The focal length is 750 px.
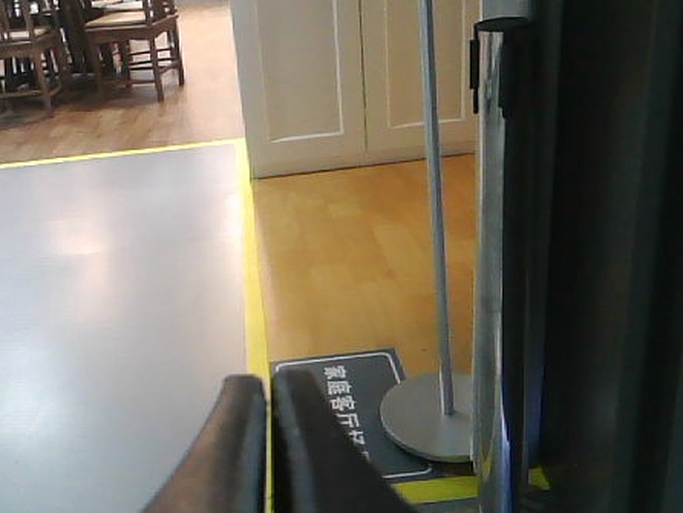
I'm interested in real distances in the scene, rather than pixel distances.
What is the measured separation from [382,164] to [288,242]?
74.3 cm

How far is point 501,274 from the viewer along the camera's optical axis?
3.173 feet

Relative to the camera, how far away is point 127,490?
152.1cm

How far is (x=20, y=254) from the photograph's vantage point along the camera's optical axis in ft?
8.376

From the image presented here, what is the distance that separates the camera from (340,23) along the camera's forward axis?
278.1 centimetres

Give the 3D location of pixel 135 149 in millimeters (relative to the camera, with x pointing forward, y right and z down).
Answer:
(3471, -970, -504)

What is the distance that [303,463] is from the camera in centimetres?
8.9

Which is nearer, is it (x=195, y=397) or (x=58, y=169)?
(x=195, y=397)

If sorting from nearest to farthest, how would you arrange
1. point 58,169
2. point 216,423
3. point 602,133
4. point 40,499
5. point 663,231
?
point 216,423
point 663,231
point 602,133
point 40,499
point 58,169

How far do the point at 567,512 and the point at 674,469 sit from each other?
1029mm

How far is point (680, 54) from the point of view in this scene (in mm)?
315

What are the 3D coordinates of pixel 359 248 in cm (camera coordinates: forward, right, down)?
(237.0, 5.3, -2.3)

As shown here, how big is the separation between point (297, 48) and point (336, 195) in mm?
571

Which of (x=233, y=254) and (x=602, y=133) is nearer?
(x=602, y=133)

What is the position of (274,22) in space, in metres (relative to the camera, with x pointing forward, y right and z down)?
(2.742, -0.245, -0.860)

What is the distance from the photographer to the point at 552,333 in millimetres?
1223

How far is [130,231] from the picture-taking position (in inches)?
103.87

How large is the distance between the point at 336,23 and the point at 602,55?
1928mm

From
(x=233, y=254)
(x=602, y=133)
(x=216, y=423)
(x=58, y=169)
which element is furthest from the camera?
(x=58, y=169)

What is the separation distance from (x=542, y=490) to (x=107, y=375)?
1.074 meters

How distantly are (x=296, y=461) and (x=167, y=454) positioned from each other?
5.303ft

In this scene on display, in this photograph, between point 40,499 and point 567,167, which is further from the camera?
point 40,499

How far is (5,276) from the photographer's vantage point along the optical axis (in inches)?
95.12
